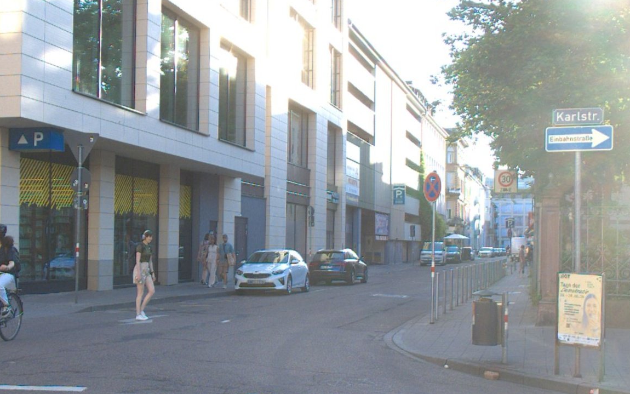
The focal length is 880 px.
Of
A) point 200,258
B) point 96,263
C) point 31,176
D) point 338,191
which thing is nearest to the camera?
point 31,176

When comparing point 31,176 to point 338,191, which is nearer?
point 31,176

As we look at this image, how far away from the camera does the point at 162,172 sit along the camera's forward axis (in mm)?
29299

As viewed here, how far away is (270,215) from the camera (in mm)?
39838

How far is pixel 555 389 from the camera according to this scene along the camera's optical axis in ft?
36.1

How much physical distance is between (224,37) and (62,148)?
1117 cm

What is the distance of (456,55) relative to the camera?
58.0ft

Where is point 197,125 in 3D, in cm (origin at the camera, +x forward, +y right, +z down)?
(2913, -390, -227)

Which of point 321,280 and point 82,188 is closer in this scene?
point 82,188

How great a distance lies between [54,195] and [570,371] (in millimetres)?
15118

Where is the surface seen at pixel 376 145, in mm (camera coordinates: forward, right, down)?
(66553, 4497, -3652)

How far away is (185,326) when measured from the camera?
16.4 meters

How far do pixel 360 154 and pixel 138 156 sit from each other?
35.4 metres

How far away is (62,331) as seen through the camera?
48.8 feet

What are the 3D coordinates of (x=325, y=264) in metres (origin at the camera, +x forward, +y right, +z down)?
(36.45, 0.40, 2.66)

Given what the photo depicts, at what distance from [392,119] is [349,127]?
12.6m

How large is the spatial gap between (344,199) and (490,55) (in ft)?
121

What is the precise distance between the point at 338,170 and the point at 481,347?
132ft

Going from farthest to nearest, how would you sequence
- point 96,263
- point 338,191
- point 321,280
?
point 338,191, point 321,280, point 96,263

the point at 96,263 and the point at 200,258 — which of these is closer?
the point at 96,263

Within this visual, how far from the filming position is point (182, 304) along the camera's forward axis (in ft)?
74.3

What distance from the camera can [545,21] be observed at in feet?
58.4

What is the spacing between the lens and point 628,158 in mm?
17991
